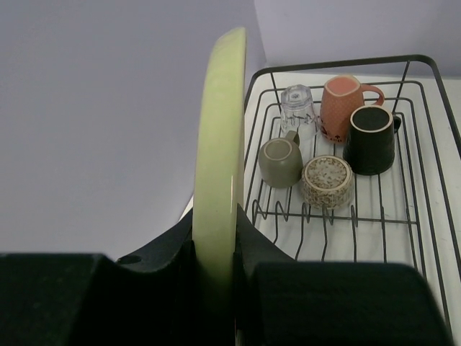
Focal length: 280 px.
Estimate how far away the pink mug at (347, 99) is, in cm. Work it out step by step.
Real span ≈ 8.4 cm
Endpoints: (320, 127), (363, 84)
Span in pixels = √((363 − 320)² + (127 − 84)²) = 61 px
Distance = focal length × real span ÷ span in pixels = 280 × 8.4 ÷ 61 = 38.6 cm
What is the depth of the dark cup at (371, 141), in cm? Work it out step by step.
Real span ≈ 9.4 cm
Endpoints: (365, 174), (378, 106)
Span in pixels = √((378 − 365)² + (174 − 106)²) = 69 px
Distance = focal length × real span ÷ span in pixels = 280 × 9.4 ÷ 69 = 38.1 cm
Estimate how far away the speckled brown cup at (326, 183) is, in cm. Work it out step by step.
Real span ≈ 7.1 cm
Endpoints: (326, 207), (328, 156)
Span in pixels = √((328 − 326)² + (207 − 156)²) = 51 px
Distance = focal length × real span ÷ span in pixels = 280 × 7.1 ÷ 51 = 39.0 cm
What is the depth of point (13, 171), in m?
0.238
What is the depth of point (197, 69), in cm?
44.0
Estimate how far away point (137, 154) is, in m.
0.364
